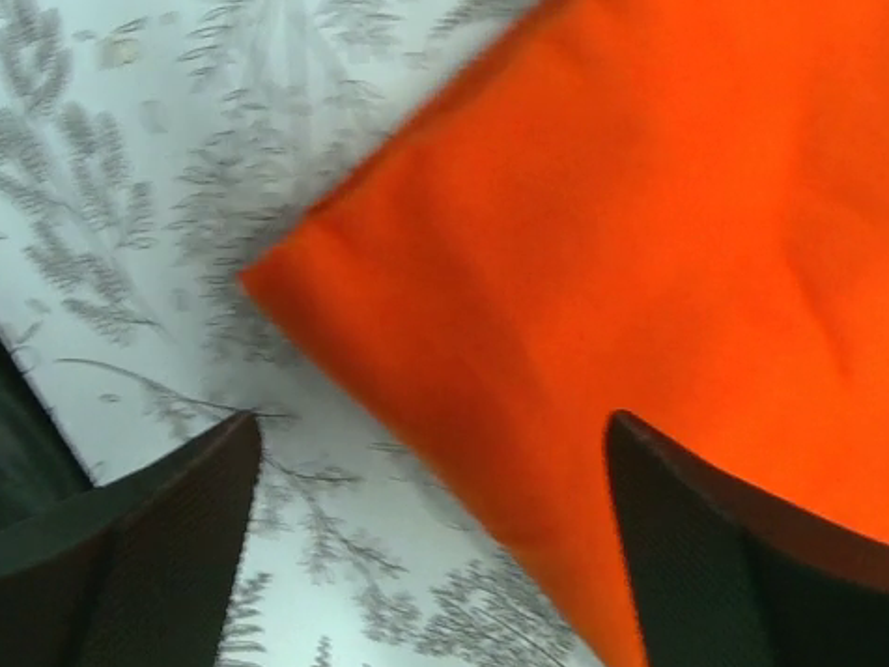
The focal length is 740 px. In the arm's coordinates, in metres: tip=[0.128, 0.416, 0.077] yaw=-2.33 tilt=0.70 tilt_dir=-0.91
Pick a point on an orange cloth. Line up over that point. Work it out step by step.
Orange cloth: at (721, 202)
Spot straight below the gripper: (414, 384)
Gap right in the picture: about 0.080 m
Gap up in the picture: about 0.045 m
Picture right, in the arm's axes = (cos(yaw), sin(yaw)) = (cos(-2.33), sin(-2.33)) = (-0.688, -0.725)
Picture up, in the arm's axes = (-sin(yaw), cos(yaw)) = (0.725, -0.688)
Move = gap right * picture right + gap up * picture up = 0.080 * (-0.688, -0.725) + 0.045 * (0.725, -0.688) = (-0.022, -0.089) m
Target = tip + move = (0.128, 0.416) + (-0.022, -0.089) = (0.106, 0.327) m
Length of the move = sqrt((-0.022)^2 + (-0.089)^2) = 0.092 m
Lined up to begin with (within 0.02 m)? 0.092 >= 0.02, so no
